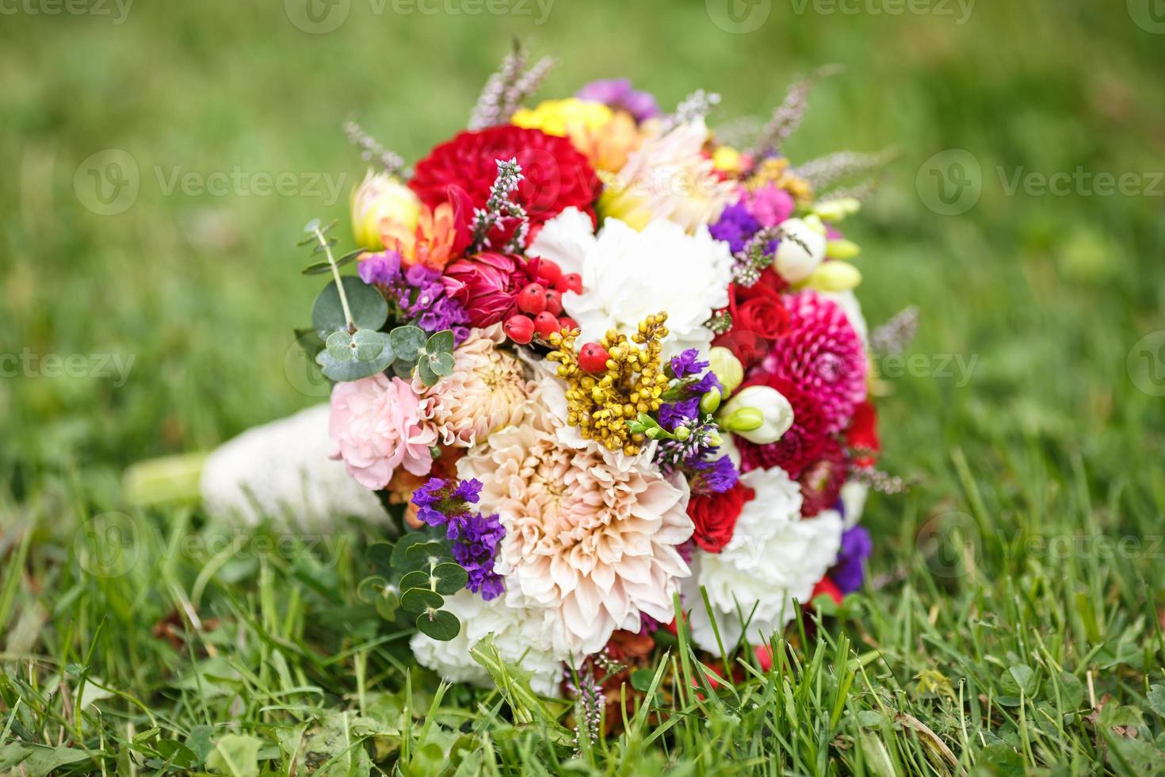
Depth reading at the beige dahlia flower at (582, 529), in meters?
0.418

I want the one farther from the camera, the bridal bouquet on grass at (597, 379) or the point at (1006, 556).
point at (1006, 556)

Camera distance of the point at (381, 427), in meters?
0.416

